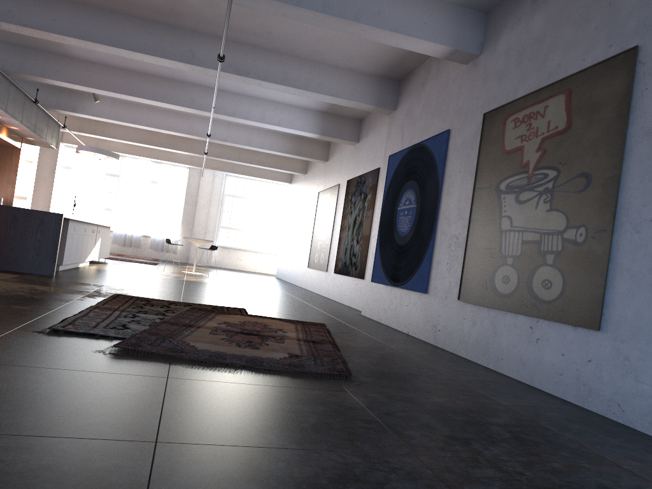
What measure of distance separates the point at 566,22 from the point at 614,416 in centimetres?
342

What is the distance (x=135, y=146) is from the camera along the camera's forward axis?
62.8 feet

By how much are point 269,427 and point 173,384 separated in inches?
32.2

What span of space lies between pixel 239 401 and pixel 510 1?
17.3 ft

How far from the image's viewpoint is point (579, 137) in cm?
465

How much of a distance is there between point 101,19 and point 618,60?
280 inches

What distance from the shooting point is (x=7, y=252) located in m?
8.42

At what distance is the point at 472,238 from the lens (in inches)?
243

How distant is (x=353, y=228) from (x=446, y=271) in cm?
512

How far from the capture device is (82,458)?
6.40 ft

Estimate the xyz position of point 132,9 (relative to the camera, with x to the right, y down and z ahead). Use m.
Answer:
(-3.10, -3.52, 8.04)

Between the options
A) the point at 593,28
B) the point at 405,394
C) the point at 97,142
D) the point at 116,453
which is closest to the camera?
the point at 116,453

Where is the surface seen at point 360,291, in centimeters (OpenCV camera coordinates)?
(20, 65, 1060)

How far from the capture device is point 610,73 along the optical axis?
439cm

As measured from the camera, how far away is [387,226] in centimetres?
894

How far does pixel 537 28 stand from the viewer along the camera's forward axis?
552 centimetres

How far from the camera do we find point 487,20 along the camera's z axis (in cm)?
661

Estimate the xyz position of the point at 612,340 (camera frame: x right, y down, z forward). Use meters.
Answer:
(1.86, 0.59, 3.99)

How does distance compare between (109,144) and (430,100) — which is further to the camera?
(109,144)

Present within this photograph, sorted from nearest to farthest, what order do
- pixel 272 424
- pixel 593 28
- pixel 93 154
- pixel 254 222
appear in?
pixel 272 424
pixel 593 28
pixel 93 154
pixel 254 222

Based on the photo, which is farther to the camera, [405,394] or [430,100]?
[430,100]

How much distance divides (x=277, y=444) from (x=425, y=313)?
4903mm

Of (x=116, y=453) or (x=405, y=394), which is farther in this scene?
(x=405, y=394)
